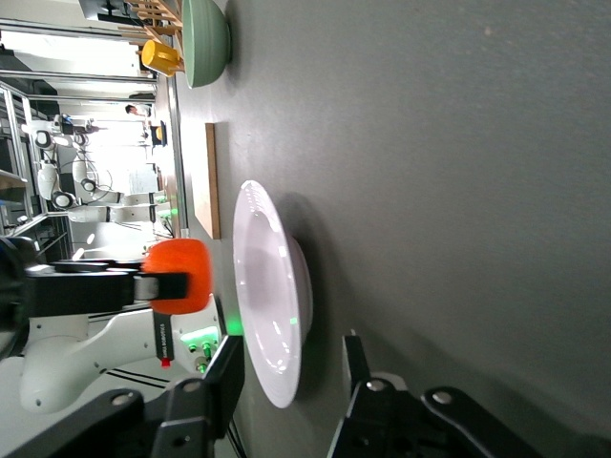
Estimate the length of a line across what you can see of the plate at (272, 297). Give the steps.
Physical size ~ 18.9 cm
Opposite edges: (254, 181), (293, 400)
Apparent size = sqrt((293 - 254)**2 + (400 - 181)**2) = 222 px
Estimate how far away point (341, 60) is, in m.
0.24
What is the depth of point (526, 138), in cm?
13.1
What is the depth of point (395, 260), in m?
0.21
